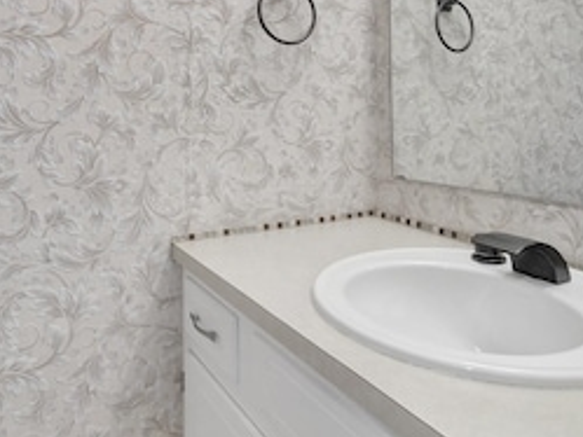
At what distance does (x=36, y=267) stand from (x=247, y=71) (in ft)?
2.00

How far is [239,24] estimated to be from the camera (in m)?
1.24

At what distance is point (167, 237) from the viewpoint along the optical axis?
1.25m

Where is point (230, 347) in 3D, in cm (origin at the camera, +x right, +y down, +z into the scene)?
(-11, 21, 106)

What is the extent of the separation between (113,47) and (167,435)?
33.4 inches

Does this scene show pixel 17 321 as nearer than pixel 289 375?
No

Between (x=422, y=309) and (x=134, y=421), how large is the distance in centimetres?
65

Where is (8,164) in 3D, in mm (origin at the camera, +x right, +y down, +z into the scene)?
(-543, -107, 1047)

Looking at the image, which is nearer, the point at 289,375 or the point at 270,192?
the point at 289,375

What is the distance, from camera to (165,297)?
4.18 ft

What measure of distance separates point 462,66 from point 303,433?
0.85 m

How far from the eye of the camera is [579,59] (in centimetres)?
108

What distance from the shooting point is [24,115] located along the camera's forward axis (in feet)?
3.42

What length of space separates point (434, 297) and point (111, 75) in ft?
2.50

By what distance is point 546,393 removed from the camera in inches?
27.7

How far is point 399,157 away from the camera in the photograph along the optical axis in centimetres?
147

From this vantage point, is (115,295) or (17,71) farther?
(115,295)

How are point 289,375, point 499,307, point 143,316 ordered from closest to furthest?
1. point 289,375
2. point 499,307
3. point 143,316

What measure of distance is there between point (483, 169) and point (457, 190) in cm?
7

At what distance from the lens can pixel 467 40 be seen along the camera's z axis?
1272mm

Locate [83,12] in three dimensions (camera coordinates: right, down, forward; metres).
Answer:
(-0.42, -0.41, 1.06)

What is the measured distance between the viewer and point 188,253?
1.18m

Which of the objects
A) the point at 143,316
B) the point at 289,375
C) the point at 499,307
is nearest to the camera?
the point at 289,375
